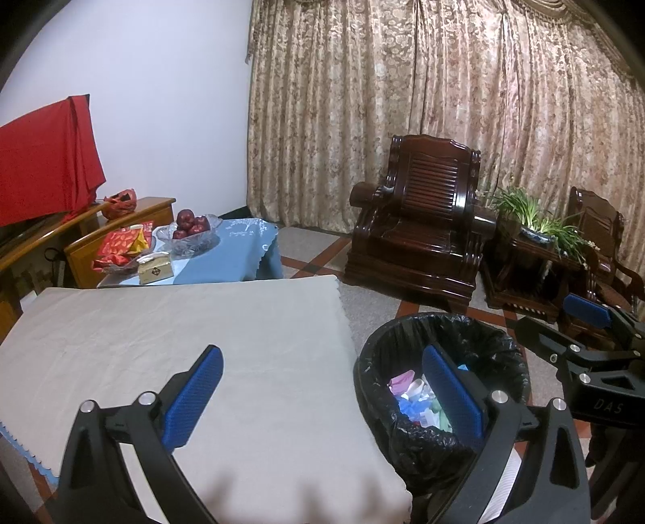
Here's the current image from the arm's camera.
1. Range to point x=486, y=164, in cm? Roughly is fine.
146 centimeters
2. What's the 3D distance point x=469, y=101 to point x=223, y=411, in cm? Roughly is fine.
225 centimeters
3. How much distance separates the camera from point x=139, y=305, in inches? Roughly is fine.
21 inches
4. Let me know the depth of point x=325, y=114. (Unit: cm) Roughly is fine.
190 centimeters
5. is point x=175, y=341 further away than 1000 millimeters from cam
nope
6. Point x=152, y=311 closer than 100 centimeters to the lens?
yep
